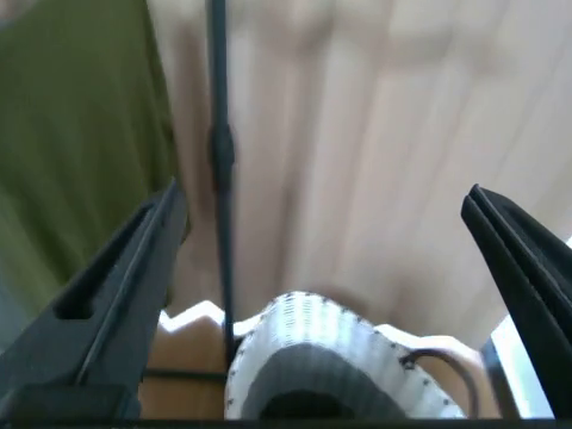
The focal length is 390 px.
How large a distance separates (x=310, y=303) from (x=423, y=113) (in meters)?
0.412

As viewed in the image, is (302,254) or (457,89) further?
(302,254)

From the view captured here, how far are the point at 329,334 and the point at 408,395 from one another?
0.183 metres

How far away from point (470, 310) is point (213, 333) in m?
0.740

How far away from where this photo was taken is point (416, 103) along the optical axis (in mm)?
666

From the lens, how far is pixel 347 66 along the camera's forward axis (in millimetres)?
618

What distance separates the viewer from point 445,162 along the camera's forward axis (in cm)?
75.8

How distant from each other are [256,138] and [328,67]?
7.31 inches

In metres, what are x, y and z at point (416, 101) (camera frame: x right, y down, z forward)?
(0.227, -0.195, 0.664)

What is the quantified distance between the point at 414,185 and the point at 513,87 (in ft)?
0.824

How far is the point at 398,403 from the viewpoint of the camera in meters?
0.726

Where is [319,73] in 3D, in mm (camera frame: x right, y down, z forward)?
(56, -229, 626)

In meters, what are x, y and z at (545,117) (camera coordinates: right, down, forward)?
(0.466, -0.174, 0.674)

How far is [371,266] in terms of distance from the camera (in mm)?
986

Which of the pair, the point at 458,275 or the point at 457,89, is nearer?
the point at 457,89

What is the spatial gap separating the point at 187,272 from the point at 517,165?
80.0 centimetres

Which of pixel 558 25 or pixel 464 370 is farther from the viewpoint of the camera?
pixel 464 370

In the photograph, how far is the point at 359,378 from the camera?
78.9 centimetres

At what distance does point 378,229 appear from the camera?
2.934 feet

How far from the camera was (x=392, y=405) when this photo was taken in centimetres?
74.5

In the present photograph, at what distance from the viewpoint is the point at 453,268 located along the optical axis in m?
0.975
